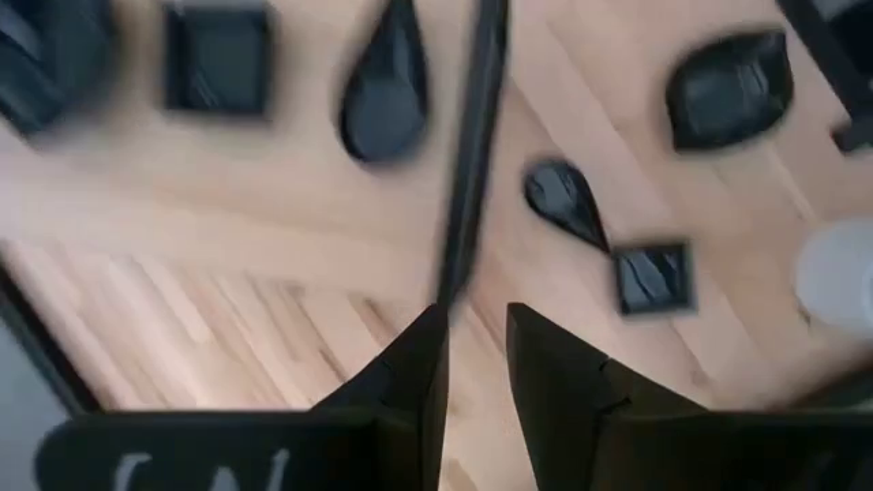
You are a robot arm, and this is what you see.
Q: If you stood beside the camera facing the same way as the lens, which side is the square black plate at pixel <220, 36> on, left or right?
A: left
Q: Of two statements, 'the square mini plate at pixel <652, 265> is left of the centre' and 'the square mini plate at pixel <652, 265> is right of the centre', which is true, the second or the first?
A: the second
